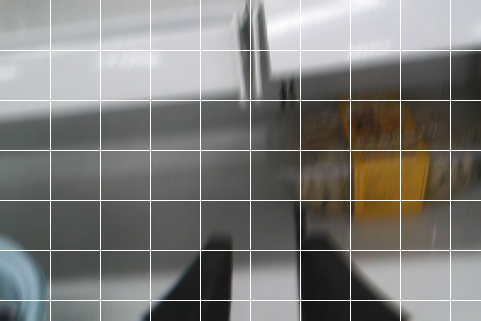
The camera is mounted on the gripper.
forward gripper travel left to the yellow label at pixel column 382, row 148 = 32.5 centimeters
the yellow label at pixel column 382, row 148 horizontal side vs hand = right
